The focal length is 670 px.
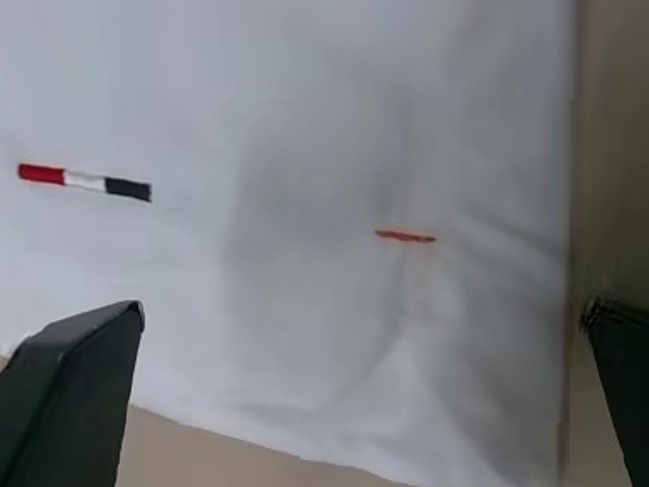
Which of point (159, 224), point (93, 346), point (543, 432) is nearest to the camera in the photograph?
point (93, 346)

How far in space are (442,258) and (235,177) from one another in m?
0.04

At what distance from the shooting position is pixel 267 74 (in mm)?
111

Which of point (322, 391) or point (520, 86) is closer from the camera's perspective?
point (520, 86)

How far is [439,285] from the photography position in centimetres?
10.5

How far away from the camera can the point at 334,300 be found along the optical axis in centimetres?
11.3

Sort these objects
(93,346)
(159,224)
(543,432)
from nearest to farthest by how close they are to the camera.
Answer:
(93,346) → (543,432) → (159,224)

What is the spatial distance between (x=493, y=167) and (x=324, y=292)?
0.114ft

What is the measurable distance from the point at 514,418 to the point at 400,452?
21 millimetres

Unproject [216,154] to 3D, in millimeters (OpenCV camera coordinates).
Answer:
(-19, -16, 120)

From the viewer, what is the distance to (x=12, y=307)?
0.589ft

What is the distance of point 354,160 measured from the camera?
106 millimetres

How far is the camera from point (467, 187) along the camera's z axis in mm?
100

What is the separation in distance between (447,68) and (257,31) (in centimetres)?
3.3

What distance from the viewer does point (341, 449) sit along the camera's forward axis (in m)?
0.12

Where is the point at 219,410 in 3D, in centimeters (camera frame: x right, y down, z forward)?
(-2.1, 3.4, 13.3)

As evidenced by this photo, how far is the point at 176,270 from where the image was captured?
0.13 m

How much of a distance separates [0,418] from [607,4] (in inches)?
3.45

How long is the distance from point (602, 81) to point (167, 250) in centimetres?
8.3

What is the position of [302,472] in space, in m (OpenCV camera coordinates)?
(-0.004, 0.044, 0.126)

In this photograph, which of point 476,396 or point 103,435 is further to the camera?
point 476,396

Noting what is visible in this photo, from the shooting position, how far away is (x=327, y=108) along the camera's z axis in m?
0.11

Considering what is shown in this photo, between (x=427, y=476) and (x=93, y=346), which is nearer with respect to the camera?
(x=93, y=346)
